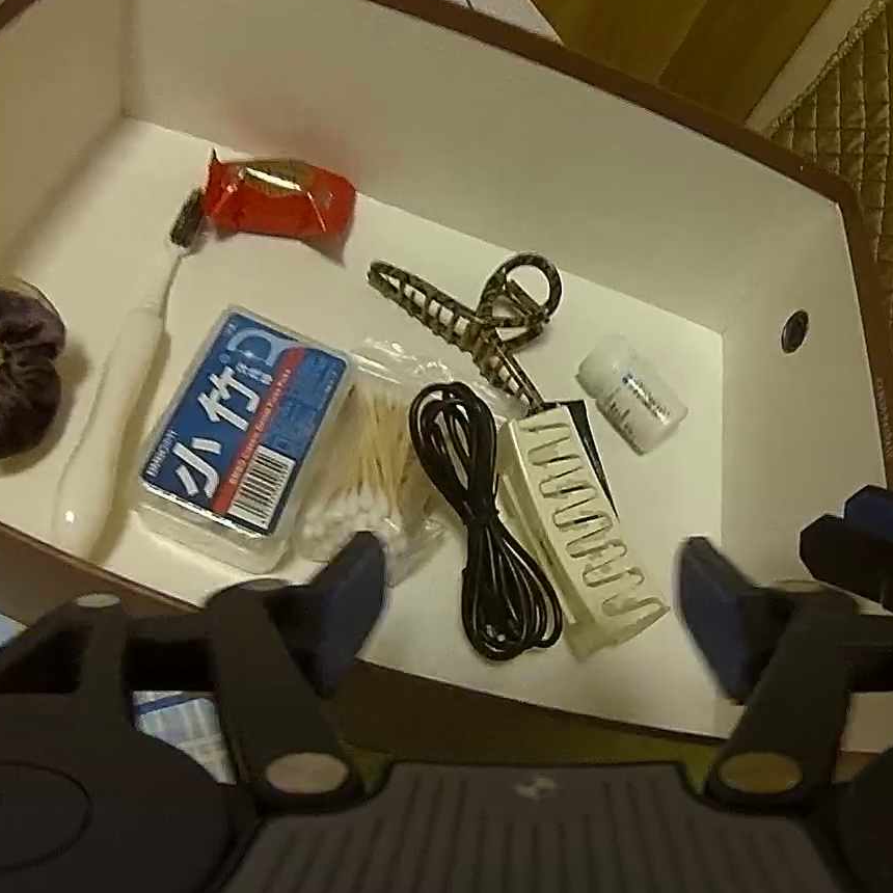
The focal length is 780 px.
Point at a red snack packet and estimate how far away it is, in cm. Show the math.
Location: (296, 199)
Edge pixels: (276, 235), (283, 159)
Size in the image = √((283 - 276)² + (235 - 159)²) = 76 px
Real size ≈ 3.3 cm
Depth = focal length · real size / size in the image = 780 · 3.3 / 76 = 33.9 cm
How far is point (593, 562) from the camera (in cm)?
25.5
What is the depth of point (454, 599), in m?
0.271
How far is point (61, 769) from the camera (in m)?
0.052
